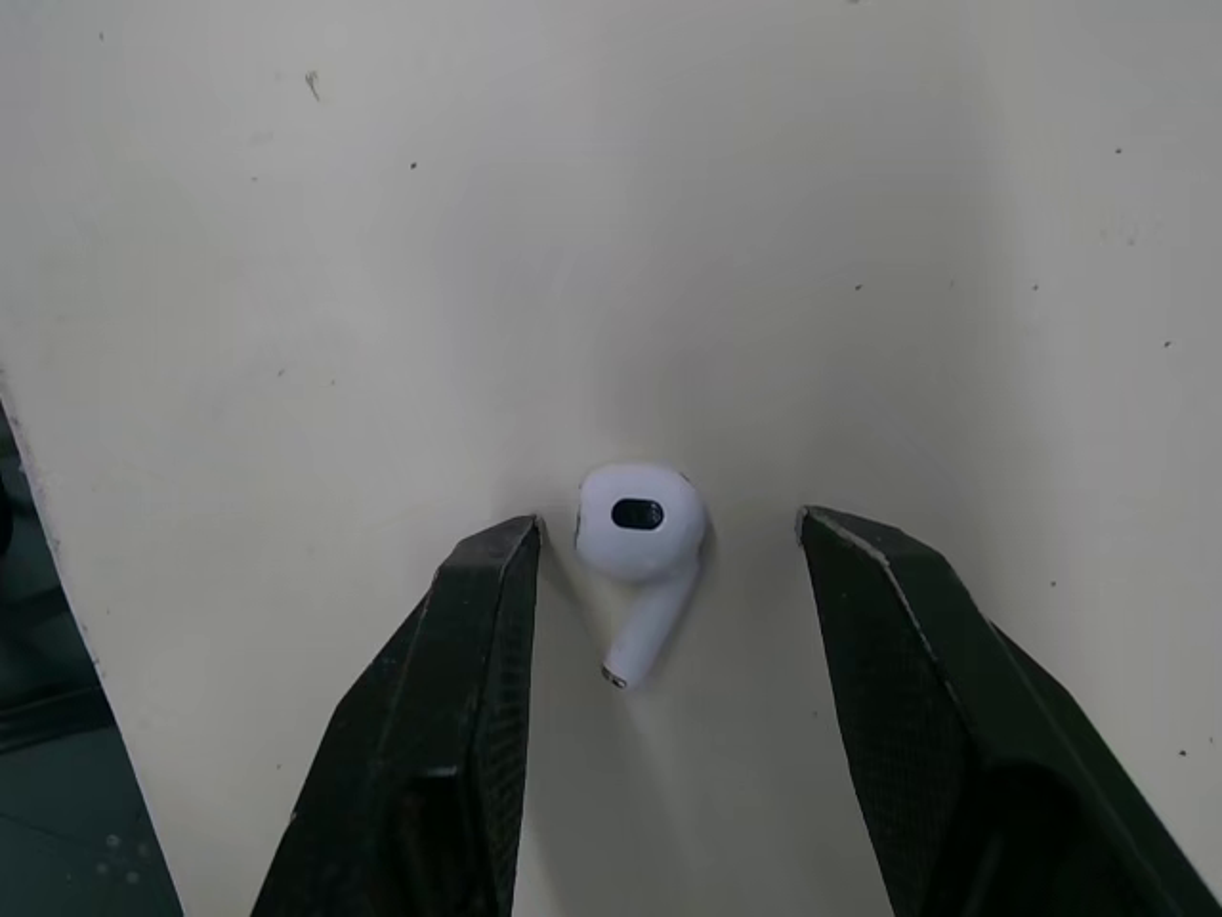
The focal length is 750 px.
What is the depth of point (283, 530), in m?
0.11
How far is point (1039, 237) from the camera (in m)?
0.11
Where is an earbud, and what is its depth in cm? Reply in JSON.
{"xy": [642, 520], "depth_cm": 10.7}
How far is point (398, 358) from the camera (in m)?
0.11
